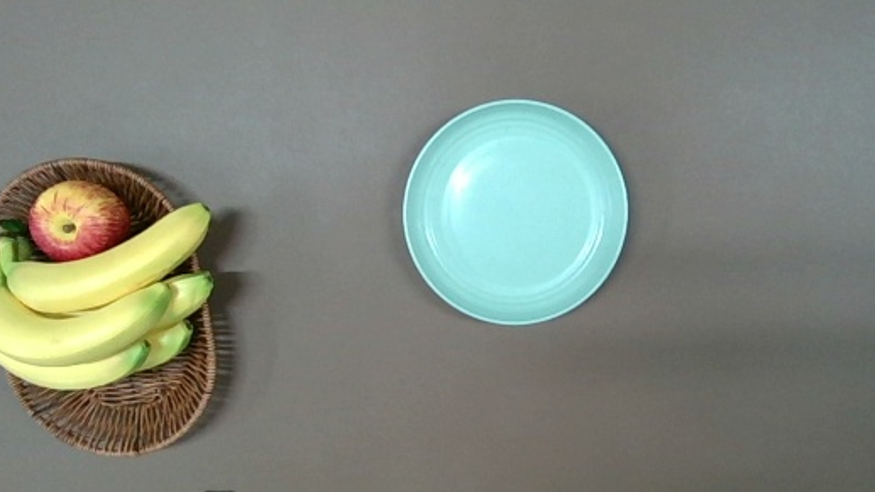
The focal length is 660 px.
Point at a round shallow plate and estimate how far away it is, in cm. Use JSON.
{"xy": [513, 203], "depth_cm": 59.9}
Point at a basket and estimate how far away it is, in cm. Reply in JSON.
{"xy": [137, 415], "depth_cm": 63.5}
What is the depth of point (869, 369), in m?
0.619
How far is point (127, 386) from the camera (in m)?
0.634
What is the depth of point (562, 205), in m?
0.597
